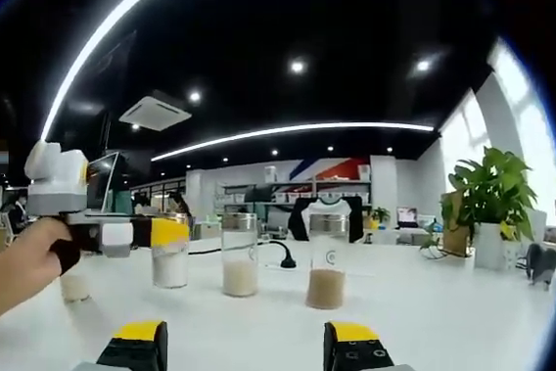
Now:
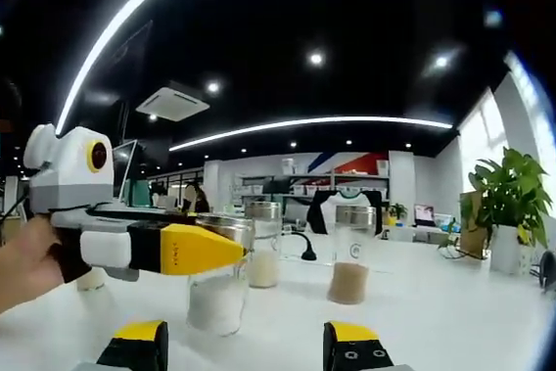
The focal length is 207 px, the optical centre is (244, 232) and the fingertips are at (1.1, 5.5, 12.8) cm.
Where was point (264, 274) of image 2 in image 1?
[243, 283]
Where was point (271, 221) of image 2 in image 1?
[247, 232]
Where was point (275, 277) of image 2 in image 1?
[254, 286]
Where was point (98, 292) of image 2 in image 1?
[84, 303]
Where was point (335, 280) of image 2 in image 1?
[311, 287]
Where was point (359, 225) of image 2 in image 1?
[333, 233]
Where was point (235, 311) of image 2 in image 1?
[218, 319]
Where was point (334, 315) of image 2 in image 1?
[316, 319]
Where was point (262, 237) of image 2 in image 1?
[240, 247]
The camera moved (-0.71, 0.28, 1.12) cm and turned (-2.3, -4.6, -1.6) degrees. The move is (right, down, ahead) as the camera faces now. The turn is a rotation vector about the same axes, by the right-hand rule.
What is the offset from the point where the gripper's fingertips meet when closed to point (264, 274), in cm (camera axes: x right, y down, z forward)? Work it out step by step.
Match in image 1: (243, 283)
Lens distortion: small
Corrected for the turn = (243, 283) rotated by (2.3, 4.6, 1.6) degrees = (258, 275)
Shift in x = 258 - 264 = -6 px, too small to triangulate
Depth by eye ≈ 28.5 cm
Right of the camera ≈ 2.8 cm
Down from the camera ≈ 6.0 cm
Offset = (right, down, depth) - fingertips = (2.8, 6.0, 28.5) - (1.1, 5.5, 12.8) = (1.7, 0.5, 15.7) cm
Would closing now pinch that exact spot? no
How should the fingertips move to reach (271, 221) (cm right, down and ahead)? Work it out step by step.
Match in image 1: (247, 232)
Lens distortion: small
Corrected for the turn = (247, 232) rotated by (2.3, 4.6, 1.6) degrees = (264, 224)
Shift in x = 264 - 271 = -7 px, too small to triangulate
Depth by eye ≈ 27.8 cm
Right of the camera = (x - centre x) · depth / focal length = (271 - 244) · 27.8 / 207 = 3.6 cm
Down from the camera = (y - centre y) · depth / focal length = (221 - 232) · 27.8 / 207 = -1.5 cm
Offset = (right, down, depth) - fingertips = (3.6, -1.5, 27.8) - (1.1, 5.5, 12.8) = (2.5, -7.0, 15.0) cm
Would closing now pinch that exact spot? no
